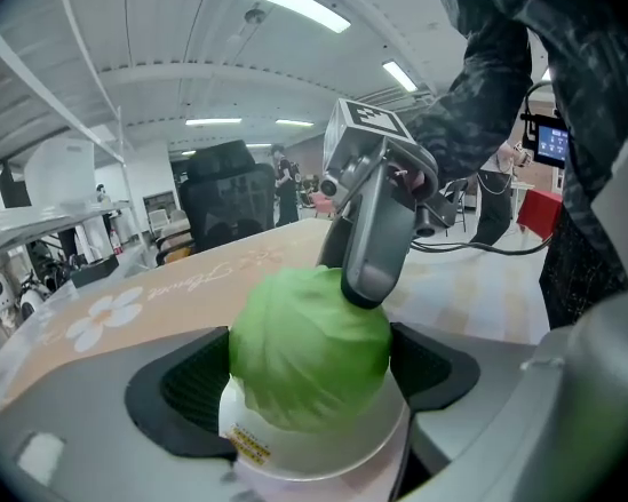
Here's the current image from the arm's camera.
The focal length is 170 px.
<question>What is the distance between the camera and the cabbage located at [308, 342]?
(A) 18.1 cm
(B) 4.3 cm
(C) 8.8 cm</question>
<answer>(C) 8.8 cm</answer>
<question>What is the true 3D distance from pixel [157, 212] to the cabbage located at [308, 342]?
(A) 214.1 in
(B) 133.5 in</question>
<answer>(A) 214.1 in</answer>
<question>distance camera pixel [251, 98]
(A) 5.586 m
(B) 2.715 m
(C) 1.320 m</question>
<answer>(B) 2.715 m</answer>
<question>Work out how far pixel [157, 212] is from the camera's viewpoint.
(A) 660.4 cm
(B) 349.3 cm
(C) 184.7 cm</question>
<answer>(B) 349.3 cm</answer>
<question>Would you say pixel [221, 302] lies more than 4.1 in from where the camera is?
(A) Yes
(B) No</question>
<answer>(A) Yes</answer>
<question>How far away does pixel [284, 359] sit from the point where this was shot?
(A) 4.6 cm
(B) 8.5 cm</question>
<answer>(B) 8.5 cm</answer>
